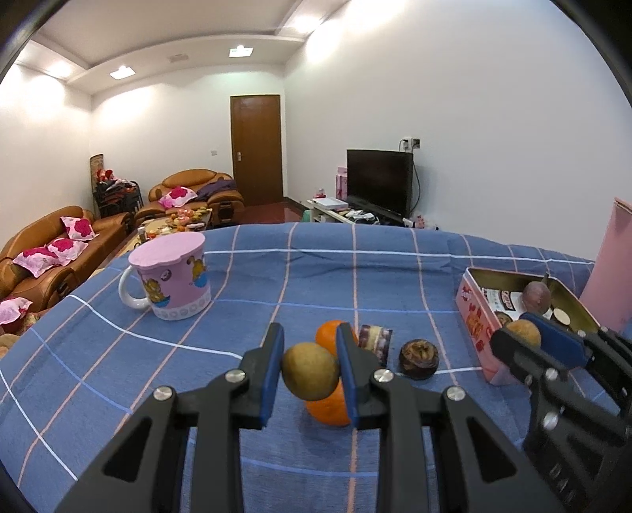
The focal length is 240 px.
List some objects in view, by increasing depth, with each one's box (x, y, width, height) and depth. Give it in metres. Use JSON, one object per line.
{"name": "orange fruit", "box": [305, 380, 45, 47], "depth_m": 0.138}
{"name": "orange fruit", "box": [315, 320, 43, 38], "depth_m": 0.204}
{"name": "pink mug", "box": [118, 232, 93, 88], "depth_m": 0.230}
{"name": "black television", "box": [347, 150, 68, 68], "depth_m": 1.672}
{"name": "pink floral pillow", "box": [158, 187, 39, 22], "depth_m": 2.912}
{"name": "brown leather sofa", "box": [135, 169, 109, 58], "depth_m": 3.010}
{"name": "brown wooden door", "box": [231, 95, 52, 111], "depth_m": 3.585}

